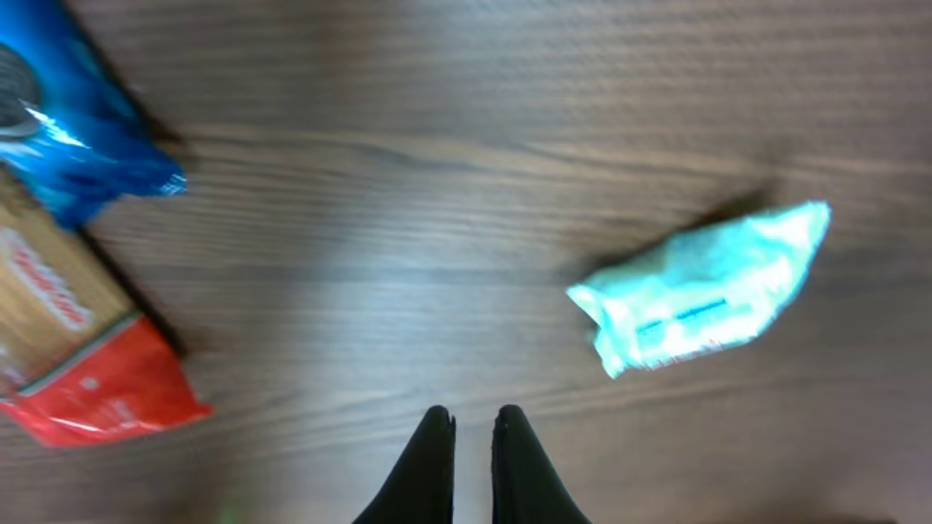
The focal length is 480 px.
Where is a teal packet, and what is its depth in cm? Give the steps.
Position in the image: (688, 300)
Edge pixels: (594, 320), (811, 261)
Size in the image = sqrt((811 - 594)^2 + (320 - 261)^2) = 225 px
Actual size ≈ 11.4 cm
Distance = focal length * actual size / size in the image = 480 * 11.4 / 225 = 24.3 cm
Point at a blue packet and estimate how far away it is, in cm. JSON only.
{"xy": [79, 152], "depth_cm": 17.8}
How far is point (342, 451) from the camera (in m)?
0.331
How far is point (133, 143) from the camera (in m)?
0.187
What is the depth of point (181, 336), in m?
0.266
